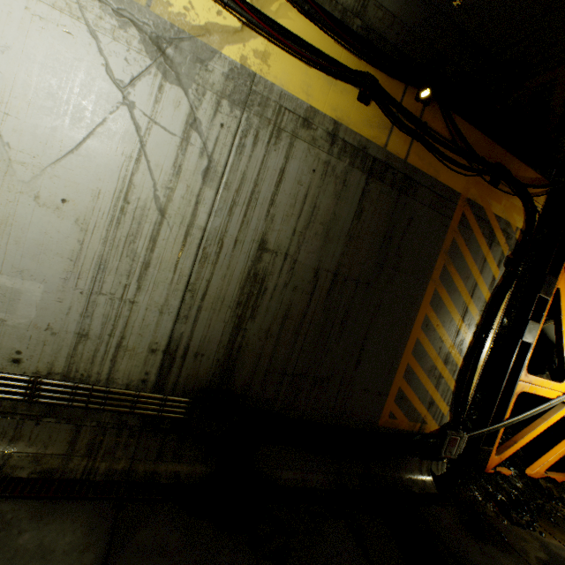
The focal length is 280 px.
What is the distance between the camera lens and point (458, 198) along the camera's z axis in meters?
4.99

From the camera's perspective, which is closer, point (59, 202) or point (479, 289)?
point (59, 202)

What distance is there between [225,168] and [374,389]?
4.37 meters

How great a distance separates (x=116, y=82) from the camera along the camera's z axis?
318 cm

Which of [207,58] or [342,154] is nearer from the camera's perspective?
[207,58]

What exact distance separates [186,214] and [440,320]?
4795 mm

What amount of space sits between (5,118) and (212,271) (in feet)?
8.62

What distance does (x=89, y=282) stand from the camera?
339 centimetres

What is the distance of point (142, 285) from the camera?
358cm

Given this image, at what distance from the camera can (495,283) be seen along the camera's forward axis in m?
5.61

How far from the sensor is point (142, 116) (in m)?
3.31

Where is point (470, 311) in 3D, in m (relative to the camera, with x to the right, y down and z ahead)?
(3.65, 0.56, 5.50)

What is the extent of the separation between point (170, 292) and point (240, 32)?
11.1ft

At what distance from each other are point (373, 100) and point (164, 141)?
304 cm

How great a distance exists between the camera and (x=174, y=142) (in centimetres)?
346

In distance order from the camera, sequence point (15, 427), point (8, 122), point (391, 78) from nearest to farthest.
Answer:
1. point (8, 122)
2. point (15, 427)
3. point (391, 78)

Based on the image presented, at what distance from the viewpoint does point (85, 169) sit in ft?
10.5

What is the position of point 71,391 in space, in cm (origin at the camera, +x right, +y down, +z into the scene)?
(-260, 134, 347)

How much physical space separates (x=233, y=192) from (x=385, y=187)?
2418 millimetres

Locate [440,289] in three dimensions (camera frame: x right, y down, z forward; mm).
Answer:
(2905, 121, 5180)

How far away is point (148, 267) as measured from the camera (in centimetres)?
357

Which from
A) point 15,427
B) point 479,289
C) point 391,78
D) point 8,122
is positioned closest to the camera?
point 8,122

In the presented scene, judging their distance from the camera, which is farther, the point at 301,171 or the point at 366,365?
the point at 366,365
